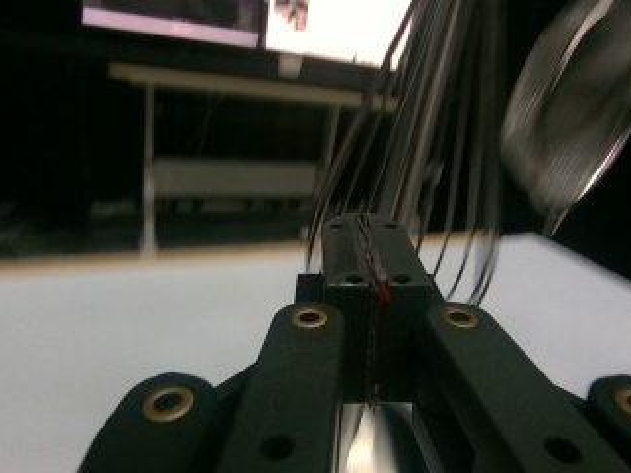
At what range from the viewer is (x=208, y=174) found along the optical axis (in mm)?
1706

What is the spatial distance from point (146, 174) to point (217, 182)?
26.8cm

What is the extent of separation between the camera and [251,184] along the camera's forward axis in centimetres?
178.7

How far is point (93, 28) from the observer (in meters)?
1.352

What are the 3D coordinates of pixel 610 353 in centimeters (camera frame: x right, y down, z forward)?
(28.9, 11.5, 41.4)

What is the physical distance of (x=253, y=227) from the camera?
2.142 metres

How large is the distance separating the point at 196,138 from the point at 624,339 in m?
1.667

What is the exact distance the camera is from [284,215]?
217.9 cm

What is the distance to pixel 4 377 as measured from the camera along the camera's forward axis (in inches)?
10.90

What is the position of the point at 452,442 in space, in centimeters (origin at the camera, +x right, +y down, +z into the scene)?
(2.2, 3.3, 6.7)

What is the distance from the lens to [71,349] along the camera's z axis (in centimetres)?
30.9

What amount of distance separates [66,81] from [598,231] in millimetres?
1789

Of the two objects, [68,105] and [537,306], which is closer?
[537,306]

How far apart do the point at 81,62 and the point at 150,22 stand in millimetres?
546

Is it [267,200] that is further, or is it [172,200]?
[267,200]

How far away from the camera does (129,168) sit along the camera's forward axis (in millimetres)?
1719

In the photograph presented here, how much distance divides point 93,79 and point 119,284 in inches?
55.72

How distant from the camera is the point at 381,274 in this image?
0.280 ft

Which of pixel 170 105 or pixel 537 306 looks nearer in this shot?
pixel 537 306

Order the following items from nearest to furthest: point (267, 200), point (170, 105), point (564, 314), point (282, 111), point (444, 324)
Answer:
point (444, 324), point (564, 314), point (170, 105), point (282, 111), point (267, 200)

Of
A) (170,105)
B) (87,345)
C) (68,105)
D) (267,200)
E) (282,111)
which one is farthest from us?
(267,200)

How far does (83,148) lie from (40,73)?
0.274m

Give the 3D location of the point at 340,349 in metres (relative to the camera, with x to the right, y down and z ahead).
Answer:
(0.004, 0.017, 0.066)
